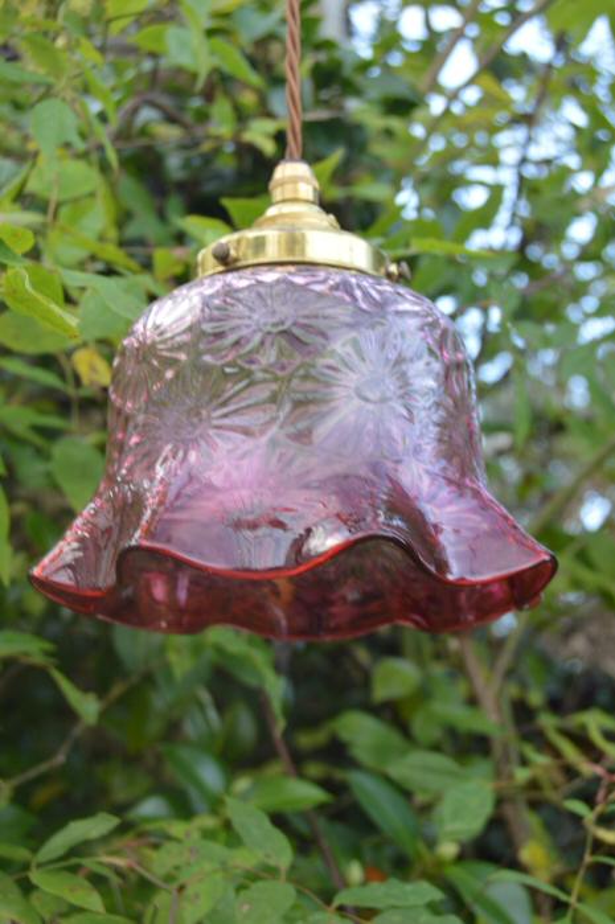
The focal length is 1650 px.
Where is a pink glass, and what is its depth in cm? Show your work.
Pixel: (294, 469)
Endpoints: (107, 462), (484, 477)
Size in pixels = √((484 − 107)² + (477 − 462)²) = 377 px
True size ≈ 12.2 cm
Depth = focal length × true size ÷ size in pixels = 1650 × 12.2 ÷ 377 = 53.4 cm
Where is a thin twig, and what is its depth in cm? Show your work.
Pixel: (310, 814)
Endpoints: (262, 695), (341, 888)
Size in pixels = √((341 − 262)² + (888 − 695)²) = 209 px
True size ≈ 10.1 cm
Depth = focal length × true size ÷ size in pixels = 1650 × 10.1 ÷ 209 = 79.7 cm
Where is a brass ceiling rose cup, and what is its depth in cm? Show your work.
Pixel: (295, 234)
Endpoints: (205, 247), (396, 266)
Size in pixels = √((396 − 205)² + (266 − 247)²) = 192 px
True size ≈ 6.6 cm
Depth = focal length × true size ÷ size in pixels = 1650 × 6.6 ÷ 192 = 56.7 cm
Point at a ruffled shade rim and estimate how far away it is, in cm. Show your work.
Pixel: (307, 592)
Endpoints: (37, 588), (549, 580)
Size in pixels = √((549 − 37)² + (588 − 580)²) = 512 px
True size ≈ 20.3 cm
Depth = focal length × true size ÷ size in pixels = 1650 × 20.3 ÷ 512 = 65.4 cm
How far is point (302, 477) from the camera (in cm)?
50.6
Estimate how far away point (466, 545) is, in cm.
51.3
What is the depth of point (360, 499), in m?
0.499
